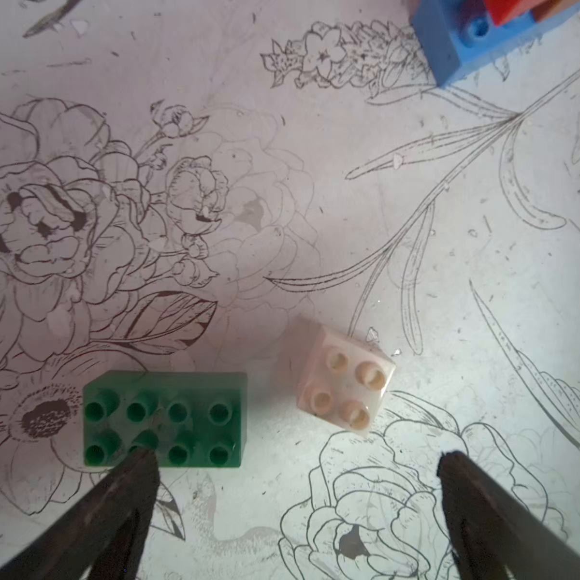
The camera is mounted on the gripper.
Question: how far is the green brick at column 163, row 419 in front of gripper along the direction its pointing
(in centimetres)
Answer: 3.1

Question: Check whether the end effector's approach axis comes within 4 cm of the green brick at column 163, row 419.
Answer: No.

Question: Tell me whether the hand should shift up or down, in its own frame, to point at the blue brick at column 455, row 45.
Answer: up

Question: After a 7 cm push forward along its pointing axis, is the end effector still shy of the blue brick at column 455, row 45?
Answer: Yes.

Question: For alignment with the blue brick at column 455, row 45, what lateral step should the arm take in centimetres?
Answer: right 6.0

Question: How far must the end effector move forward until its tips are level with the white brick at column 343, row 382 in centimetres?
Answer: 3.9

